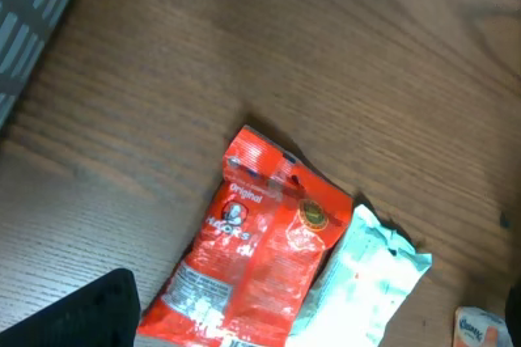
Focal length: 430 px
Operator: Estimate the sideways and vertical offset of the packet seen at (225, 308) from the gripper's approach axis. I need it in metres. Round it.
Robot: left: 0.07 metres; down: 0.16 metres
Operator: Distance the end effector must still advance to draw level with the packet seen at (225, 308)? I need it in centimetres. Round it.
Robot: 15 centimetres
